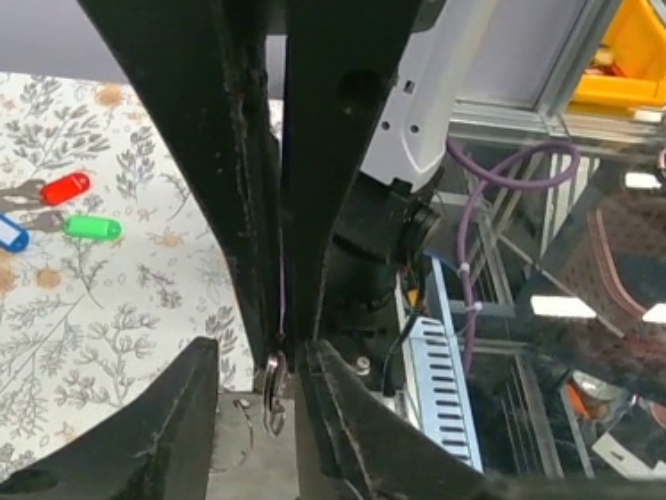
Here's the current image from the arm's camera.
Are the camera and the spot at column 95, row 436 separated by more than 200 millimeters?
Nope

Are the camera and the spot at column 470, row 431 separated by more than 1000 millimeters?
Nope

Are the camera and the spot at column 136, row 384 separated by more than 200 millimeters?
Yep

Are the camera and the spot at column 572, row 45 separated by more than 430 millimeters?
Yep

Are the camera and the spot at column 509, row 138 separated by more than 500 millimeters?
Yep

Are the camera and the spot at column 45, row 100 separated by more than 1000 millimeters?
Nope

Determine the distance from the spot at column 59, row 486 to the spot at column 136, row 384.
About 445 millimeters

